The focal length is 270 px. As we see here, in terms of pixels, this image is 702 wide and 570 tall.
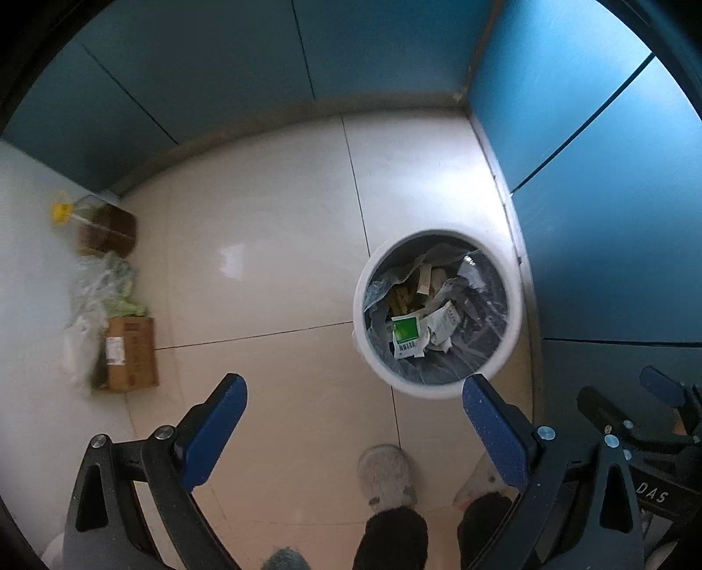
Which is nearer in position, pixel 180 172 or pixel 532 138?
pixel 532 138

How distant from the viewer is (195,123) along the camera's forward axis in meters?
0.549

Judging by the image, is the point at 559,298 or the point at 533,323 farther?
the point at 533,323

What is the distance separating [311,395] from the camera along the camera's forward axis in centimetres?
62.2

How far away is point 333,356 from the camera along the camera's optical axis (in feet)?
2.067

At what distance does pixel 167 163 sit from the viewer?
0.676 meters

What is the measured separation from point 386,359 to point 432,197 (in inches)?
18.87

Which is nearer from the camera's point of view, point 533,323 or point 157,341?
point 533,323

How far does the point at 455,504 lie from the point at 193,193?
4.124 ft

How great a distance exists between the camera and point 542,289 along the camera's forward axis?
0.470 metres

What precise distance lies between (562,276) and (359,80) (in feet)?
2.231

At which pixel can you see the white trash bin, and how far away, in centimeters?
[515, 307], 34.7 centimeters

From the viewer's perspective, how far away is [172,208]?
0.692m

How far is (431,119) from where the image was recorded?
2.222ft

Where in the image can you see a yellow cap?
(61,212)

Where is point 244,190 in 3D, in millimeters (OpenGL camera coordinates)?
(-311, 306, -685)

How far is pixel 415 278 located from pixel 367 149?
43.6 centimetres

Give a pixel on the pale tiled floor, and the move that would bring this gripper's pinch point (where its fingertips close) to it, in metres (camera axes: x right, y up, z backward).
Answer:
(263, 245), offset (-0.230, 0.164, -0.534)

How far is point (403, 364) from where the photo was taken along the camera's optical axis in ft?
1.393

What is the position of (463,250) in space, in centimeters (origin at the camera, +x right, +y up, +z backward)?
(18.6, 7.2, -40.2)

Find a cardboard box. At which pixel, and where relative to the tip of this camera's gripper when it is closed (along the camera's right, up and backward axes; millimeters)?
(131,353), offset (-609, -129, -404)
